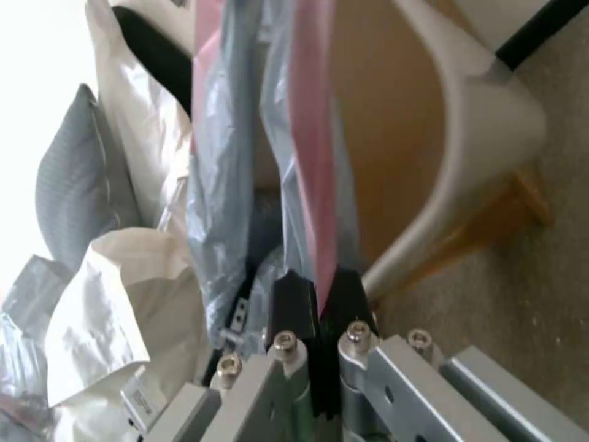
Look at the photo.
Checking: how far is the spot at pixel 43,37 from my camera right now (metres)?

0.753 m.

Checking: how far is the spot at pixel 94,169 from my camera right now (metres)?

0.663 m.

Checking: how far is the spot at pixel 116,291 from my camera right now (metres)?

0.414 m.

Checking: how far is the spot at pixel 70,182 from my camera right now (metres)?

0.648 m.

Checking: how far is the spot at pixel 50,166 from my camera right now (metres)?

0.667 m.

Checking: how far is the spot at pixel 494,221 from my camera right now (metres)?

0.560 m.

